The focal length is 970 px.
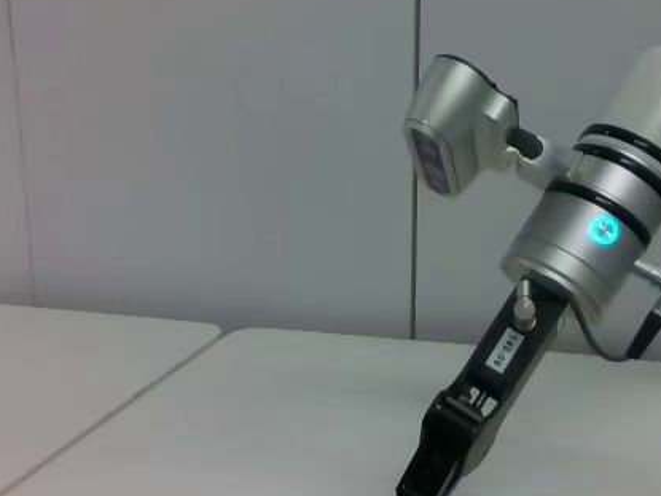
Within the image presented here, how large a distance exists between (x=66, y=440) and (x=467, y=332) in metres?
0.367

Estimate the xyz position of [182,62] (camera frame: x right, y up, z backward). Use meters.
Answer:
(-0.131, 0.163, -0.863)

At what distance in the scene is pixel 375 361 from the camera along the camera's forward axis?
2.566 feet

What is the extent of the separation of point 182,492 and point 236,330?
35.0cm

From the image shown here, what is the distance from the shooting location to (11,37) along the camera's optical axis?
2.941 ft

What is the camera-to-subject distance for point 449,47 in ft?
2.624

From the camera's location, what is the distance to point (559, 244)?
46.0 centimetres

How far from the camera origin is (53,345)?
825 mm

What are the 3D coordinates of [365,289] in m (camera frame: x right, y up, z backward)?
(0.031, -0.037, -0.869)

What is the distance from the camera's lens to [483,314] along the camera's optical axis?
845mm

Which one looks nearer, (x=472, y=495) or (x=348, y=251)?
(x=472, y=495)

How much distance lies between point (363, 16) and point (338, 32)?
2.6 centimetres

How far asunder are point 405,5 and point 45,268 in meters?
0.427

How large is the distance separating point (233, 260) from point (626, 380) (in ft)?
1.196

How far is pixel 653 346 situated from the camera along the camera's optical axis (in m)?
0.796

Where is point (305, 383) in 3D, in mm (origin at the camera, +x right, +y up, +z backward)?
(-19, -103, -735)

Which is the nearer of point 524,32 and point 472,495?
point 472,495

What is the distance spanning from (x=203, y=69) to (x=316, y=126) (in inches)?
4.45

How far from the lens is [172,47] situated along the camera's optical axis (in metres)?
0.861

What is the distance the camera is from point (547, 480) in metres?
0.574

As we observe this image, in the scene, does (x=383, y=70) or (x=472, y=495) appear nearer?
(x=472, y=495)
